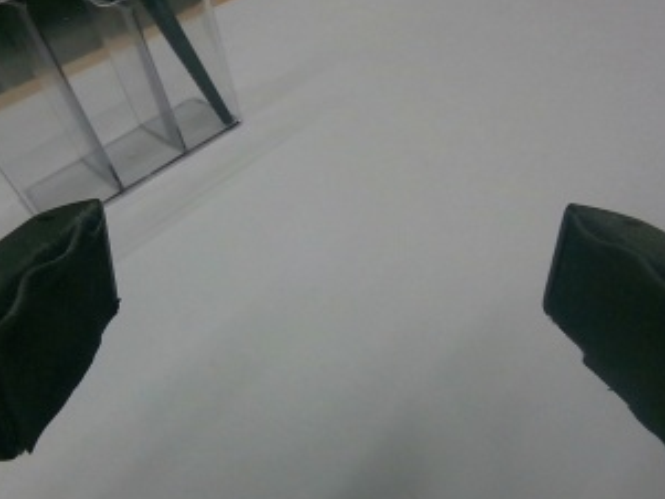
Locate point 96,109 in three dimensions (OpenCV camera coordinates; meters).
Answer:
(-0.110, -0.066, 0.215)

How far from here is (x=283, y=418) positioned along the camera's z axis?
0.148 meters

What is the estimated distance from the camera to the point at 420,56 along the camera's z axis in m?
0.318

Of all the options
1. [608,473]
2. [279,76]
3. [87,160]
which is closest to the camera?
[608,473]

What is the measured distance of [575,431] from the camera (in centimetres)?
13.6

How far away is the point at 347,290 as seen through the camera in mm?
182

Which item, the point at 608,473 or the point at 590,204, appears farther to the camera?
the point at 590,204

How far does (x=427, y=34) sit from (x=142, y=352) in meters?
0.289

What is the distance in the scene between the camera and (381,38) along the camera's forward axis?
1.143 feet

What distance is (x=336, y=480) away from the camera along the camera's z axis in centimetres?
13.3

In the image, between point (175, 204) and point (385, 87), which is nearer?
point (175, 204)

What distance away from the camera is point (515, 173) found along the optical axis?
8.68 inches

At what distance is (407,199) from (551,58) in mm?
154

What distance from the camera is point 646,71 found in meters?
0.269

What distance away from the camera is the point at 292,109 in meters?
0.290

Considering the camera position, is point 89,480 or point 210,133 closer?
point 89,480

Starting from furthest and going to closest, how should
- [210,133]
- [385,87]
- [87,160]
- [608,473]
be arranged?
[385,87] → [210,133] → [87,160] → [608,473]

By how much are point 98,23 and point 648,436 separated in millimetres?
247

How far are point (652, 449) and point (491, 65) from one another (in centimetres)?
23.4

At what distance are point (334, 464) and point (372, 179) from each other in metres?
0.134

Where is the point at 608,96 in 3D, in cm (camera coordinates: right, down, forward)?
(14.2, -7.9, 25.7)

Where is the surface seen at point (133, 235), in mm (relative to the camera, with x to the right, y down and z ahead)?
(-95, -7, 222)

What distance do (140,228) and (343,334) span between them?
119mm
